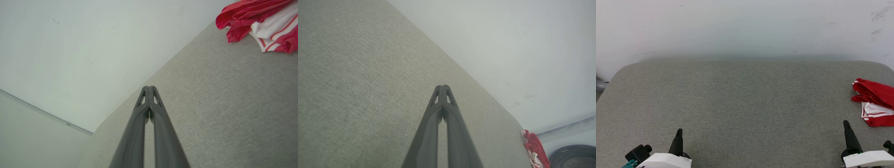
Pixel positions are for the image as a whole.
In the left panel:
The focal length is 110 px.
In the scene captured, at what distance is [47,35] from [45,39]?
0.030m

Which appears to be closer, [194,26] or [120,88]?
[194,26]

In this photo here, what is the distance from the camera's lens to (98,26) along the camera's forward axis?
0.578 m

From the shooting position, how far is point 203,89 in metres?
0.223

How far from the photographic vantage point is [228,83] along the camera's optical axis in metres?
0.191

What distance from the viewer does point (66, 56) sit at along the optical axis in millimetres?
678

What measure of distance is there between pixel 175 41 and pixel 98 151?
2.045 ft

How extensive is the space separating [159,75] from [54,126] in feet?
3.627

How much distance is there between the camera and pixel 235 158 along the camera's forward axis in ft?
0.437

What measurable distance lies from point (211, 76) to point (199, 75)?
0.093 feet

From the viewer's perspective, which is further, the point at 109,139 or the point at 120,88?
the point at 120,88

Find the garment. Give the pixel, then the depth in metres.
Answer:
[259,20], 0.186 metres

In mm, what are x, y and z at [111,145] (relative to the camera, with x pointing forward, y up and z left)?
(393, -217, 128)

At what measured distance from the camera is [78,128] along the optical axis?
1.097 m

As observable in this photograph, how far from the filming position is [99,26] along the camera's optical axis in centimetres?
57.9

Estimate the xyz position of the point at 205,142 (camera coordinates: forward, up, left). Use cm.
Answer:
(16.9, -9.0, -8.6)

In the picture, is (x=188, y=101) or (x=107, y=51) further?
(x=107, y=51)

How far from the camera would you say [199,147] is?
0.171 m
